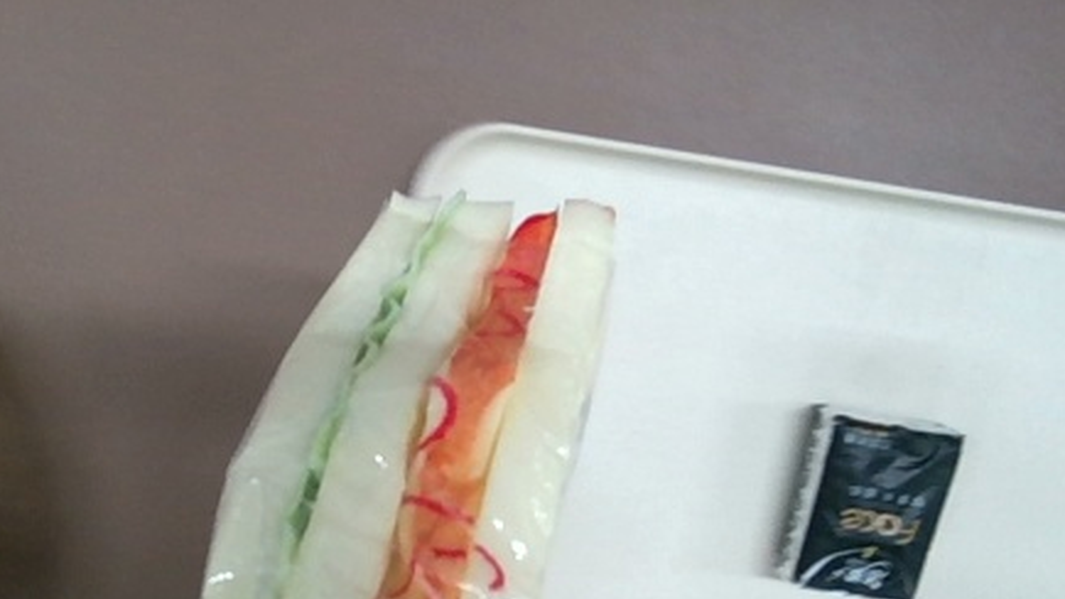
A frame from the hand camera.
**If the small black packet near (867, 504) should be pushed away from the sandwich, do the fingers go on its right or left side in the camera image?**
left

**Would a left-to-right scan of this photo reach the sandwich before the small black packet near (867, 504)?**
yes

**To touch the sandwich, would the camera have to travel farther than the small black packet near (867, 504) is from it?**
no

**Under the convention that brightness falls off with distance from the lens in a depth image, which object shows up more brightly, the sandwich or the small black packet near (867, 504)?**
the sandwich

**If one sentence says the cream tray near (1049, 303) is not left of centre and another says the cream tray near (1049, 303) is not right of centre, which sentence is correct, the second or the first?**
the first

